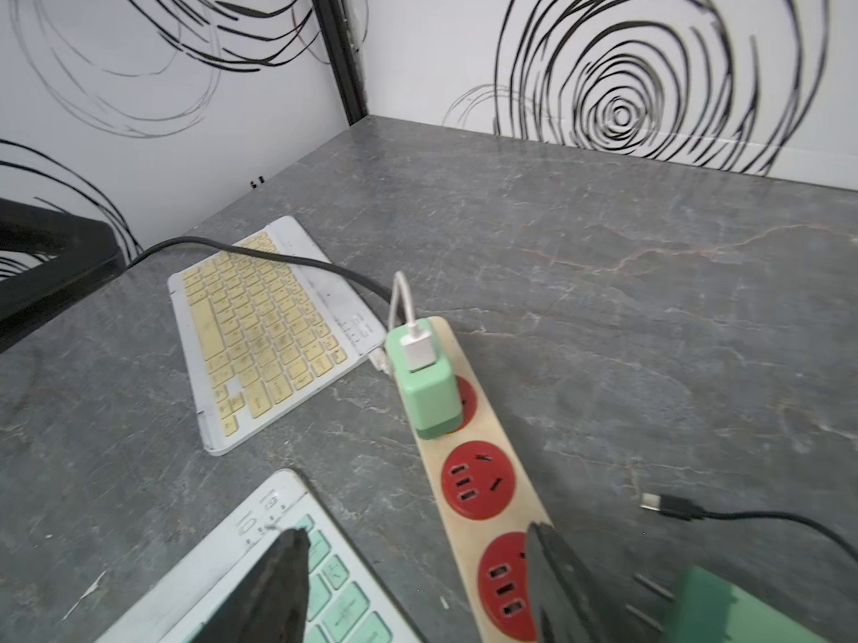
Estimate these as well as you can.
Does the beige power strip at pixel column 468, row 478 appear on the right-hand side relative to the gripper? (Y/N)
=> Y.
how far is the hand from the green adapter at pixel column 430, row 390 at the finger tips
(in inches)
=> 3.4 in.
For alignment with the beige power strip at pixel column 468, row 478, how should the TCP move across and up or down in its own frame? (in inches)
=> 1.0 in to the right; 2.4 in down.
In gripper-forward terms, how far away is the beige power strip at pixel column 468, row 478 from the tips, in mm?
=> 77 mm.
